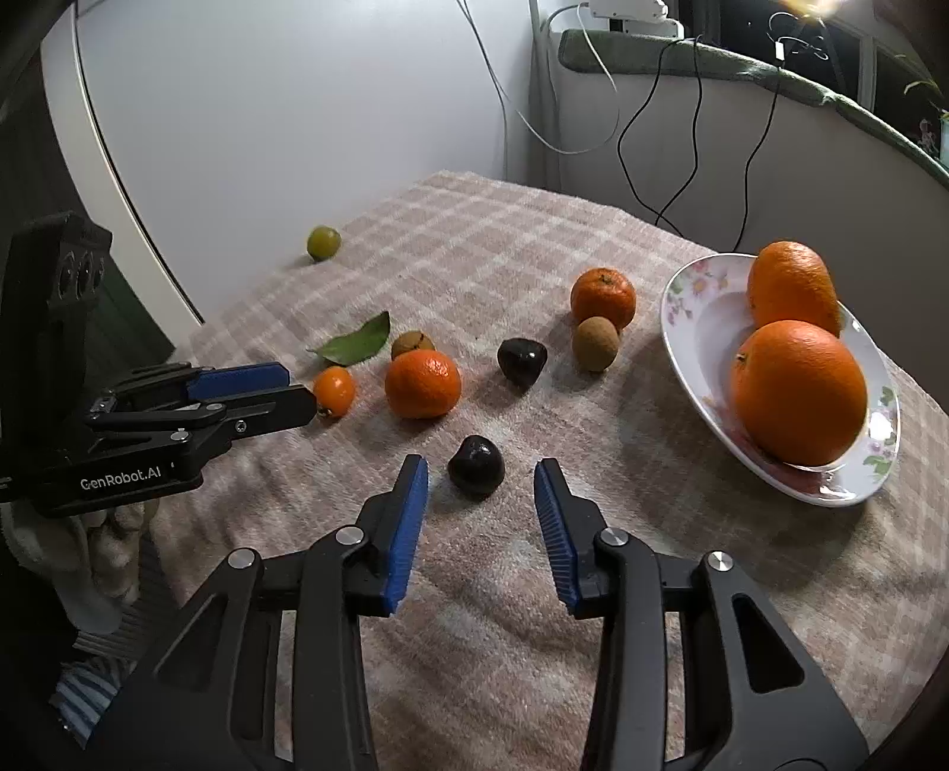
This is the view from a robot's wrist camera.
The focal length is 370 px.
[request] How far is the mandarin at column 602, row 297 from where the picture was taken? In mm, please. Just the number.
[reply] 191
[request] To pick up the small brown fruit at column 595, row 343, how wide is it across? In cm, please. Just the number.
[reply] 2.6
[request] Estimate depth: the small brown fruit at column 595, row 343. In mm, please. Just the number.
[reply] 182
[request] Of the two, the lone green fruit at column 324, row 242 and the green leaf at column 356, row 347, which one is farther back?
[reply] lone green fruit
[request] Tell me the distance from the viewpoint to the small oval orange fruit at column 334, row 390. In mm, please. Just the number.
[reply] 188
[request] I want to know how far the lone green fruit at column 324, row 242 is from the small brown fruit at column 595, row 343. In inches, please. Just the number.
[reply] 10.4
